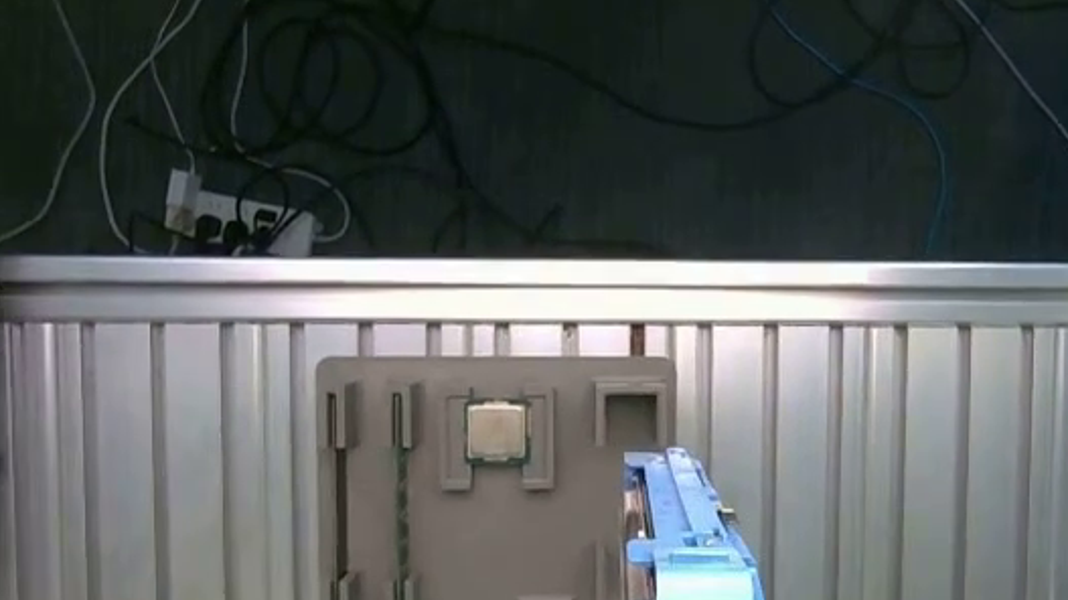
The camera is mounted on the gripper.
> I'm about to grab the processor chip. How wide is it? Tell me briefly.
Side to side, the width of the processor chip is about 3.4 cm.
